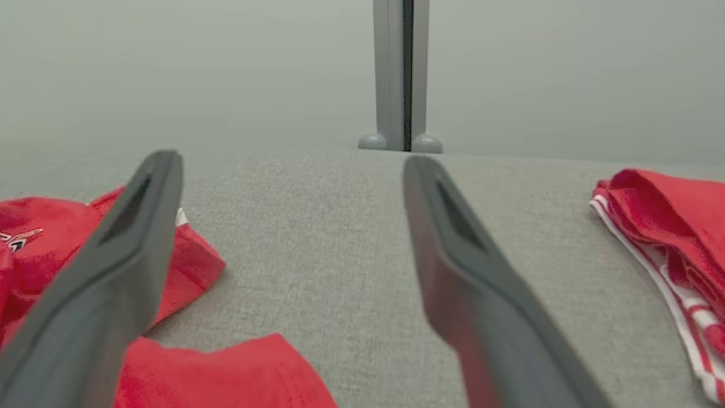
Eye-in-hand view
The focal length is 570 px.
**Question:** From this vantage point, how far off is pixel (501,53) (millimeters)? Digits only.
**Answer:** 671

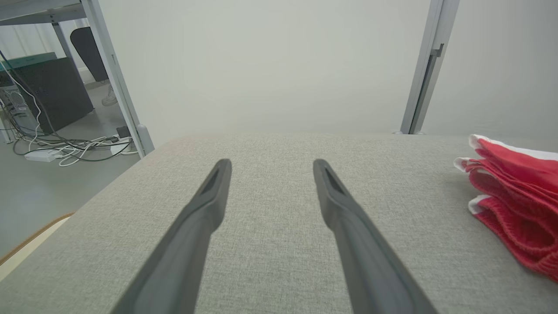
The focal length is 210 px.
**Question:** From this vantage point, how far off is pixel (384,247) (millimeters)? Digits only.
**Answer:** 62

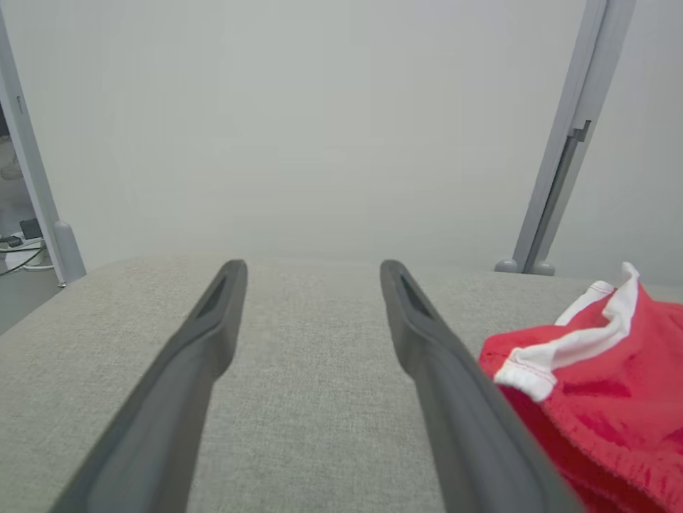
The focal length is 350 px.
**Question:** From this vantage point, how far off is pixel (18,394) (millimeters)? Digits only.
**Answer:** 225

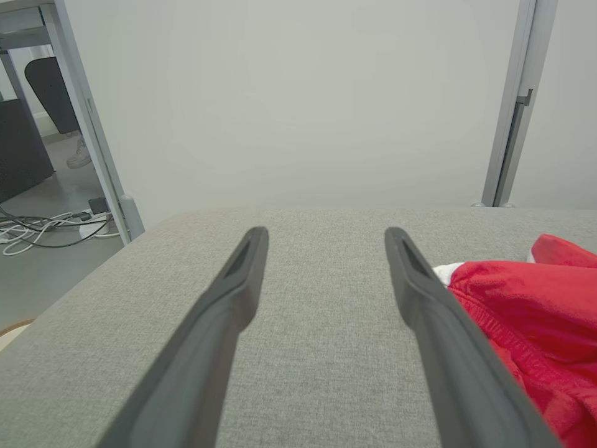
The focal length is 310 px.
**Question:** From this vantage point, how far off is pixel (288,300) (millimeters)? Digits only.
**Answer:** 291

